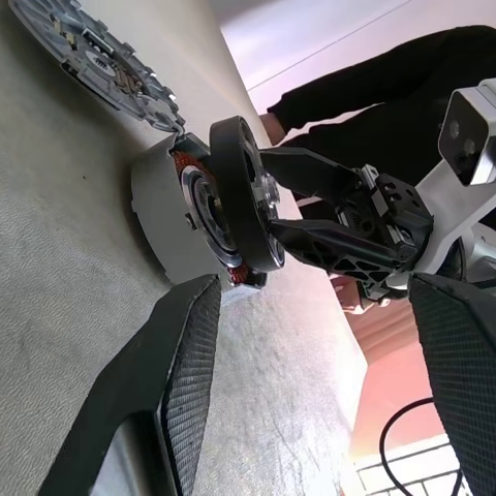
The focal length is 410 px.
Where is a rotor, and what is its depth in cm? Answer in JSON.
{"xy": [239, 196], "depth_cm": 20.3}
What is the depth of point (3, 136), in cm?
15.0
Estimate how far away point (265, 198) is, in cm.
21.9
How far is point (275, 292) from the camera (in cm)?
39.6
